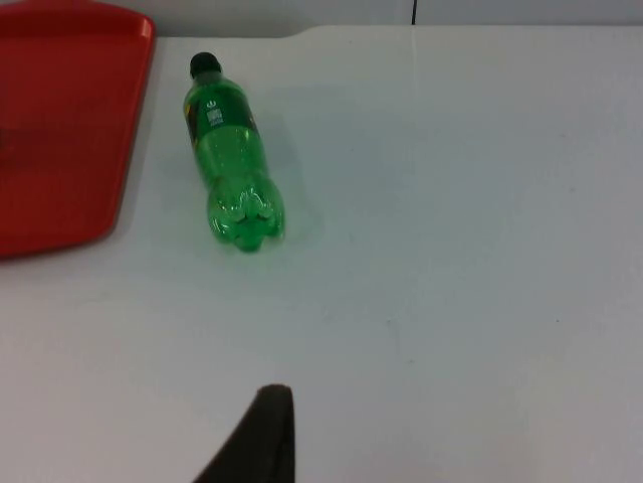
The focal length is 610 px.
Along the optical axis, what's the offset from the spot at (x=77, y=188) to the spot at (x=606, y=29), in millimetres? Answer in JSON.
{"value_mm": 160}
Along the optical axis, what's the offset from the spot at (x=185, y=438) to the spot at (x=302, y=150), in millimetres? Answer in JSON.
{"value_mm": 181}
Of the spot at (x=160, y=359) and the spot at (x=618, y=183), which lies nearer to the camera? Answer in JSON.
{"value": "spot at (x=160, y=359)"}
